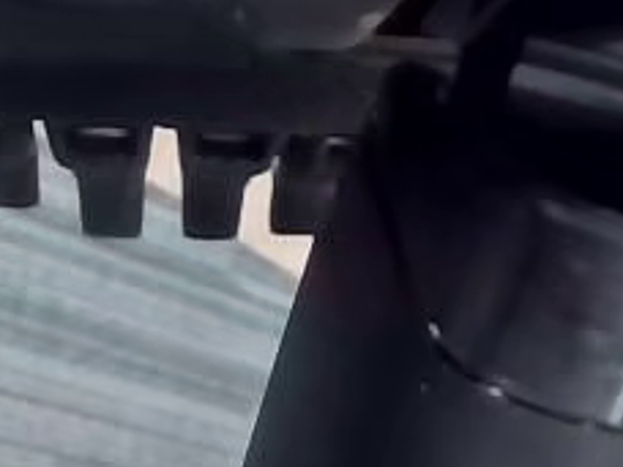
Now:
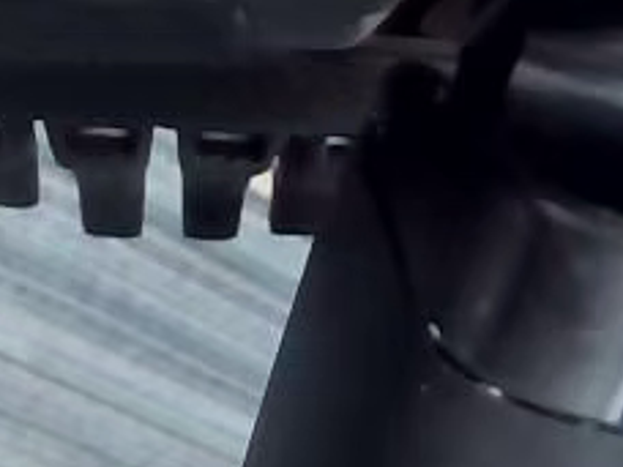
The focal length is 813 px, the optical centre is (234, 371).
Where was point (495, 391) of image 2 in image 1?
on the gripper
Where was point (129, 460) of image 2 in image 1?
[81, 453]
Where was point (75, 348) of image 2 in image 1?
[15, 358]
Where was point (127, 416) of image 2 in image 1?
[72, 414]
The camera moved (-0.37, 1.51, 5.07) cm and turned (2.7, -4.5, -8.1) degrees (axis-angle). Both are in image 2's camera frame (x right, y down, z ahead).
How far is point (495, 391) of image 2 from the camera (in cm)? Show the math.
In image 1: it moves with the camera, so can't triangulate
Depth by eye ≈ 4.0 cm
